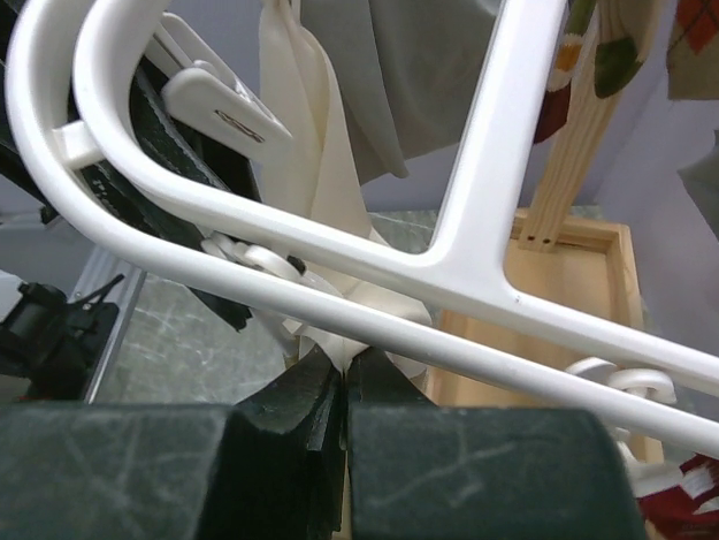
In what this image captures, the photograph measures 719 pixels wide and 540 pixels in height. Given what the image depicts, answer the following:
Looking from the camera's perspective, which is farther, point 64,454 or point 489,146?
point 489,146

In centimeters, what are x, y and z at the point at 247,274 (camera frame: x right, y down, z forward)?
(-2.0, 0.1, 8.0)

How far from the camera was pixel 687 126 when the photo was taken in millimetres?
529

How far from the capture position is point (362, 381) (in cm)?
8.9

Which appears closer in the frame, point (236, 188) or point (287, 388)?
point (287, 388)

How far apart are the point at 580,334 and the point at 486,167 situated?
1.49 inches

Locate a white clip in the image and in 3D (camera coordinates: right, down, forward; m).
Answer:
[272,263], at (-0.017, -0.001, 0.088)

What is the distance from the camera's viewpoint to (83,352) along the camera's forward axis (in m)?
0.577

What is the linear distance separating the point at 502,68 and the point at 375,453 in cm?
9.3

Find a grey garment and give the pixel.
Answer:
(418,75)

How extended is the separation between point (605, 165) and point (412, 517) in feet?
2.535

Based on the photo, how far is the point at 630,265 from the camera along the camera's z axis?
22.58 inches

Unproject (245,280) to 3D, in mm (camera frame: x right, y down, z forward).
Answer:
(-20, 2, 79)

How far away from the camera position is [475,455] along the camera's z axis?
31 mm

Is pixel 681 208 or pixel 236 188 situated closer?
pixel 236 188

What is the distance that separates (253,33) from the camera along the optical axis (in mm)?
532

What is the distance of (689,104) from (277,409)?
0.644 m

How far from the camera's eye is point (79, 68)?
91 mm

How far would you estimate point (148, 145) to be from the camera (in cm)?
10.7
